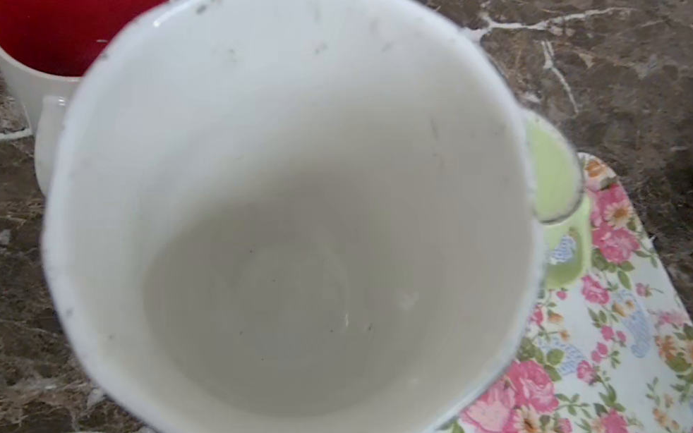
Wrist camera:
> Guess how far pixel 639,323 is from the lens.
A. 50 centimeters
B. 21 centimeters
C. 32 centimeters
C
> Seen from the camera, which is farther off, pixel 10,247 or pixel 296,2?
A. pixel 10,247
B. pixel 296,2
A
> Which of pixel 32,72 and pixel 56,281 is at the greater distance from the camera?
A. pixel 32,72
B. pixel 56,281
A
